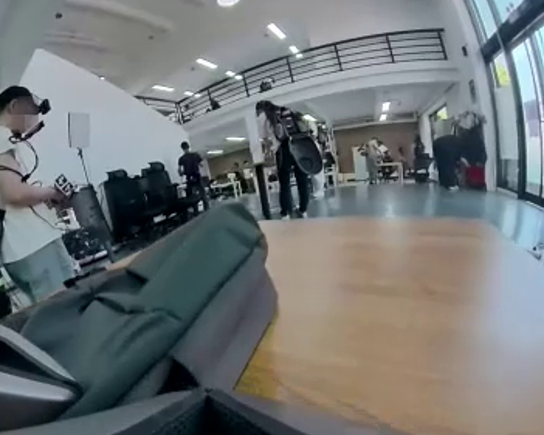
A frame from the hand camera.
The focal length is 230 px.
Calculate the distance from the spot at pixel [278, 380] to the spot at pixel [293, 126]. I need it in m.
approx 2.744 meters
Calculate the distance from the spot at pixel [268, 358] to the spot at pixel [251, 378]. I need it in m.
approx 0.031 meters
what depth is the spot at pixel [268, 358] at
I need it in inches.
8.1 inches, roughly.
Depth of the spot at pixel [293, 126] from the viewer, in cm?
The spot at pixel [293, 126] sits about 266.0 centimeters away.
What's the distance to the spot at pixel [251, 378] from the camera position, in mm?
Roughly 180 millimeters from the viewpoint.
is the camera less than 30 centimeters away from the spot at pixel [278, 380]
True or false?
true
